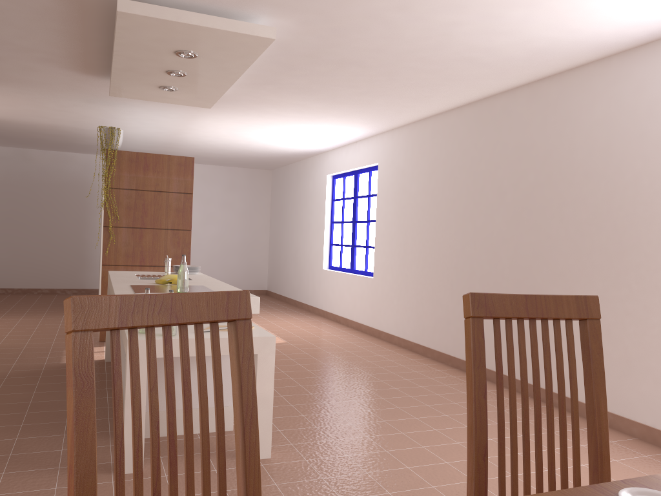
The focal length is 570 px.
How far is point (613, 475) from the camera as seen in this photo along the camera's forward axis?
2983 millimetres

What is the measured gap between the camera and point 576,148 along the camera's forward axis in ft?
13.7

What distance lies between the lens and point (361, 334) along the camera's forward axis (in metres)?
7.16

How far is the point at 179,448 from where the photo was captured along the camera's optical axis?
3102mm

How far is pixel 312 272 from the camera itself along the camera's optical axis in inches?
359

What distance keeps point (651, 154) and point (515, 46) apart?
3.64 ft

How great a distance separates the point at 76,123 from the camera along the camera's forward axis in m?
7.23

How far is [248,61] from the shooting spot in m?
3.91

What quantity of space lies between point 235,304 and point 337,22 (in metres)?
2.86

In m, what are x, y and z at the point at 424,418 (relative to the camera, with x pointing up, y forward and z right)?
(-1.14, 3.83, 0.63)

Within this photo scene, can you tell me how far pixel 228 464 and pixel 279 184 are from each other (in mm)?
8403

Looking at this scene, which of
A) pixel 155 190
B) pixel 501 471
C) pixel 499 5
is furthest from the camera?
pixel 155 190

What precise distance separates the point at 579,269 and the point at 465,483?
1979 mm

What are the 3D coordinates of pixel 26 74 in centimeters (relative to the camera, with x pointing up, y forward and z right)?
(152, 503, -267)

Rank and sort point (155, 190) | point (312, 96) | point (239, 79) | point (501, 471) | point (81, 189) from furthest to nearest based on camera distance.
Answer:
point (81, 189), point (155, 190), point (312, 96), point (239, 79), point (501, 471)

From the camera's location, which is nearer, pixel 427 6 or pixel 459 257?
pixel 427 6

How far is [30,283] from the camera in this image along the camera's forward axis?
9.89 m

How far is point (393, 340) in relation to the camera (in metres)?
6.57

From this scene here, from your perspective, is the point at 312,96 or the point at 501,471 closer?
the point at 501,471

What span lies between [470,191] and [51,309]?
242 inches

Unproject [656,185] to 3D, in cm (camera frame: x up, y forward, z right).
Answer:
(39, 356, 202)

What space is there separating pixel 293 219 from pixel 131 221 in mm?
4333

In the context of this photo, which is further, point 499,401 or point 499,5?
point 499,5
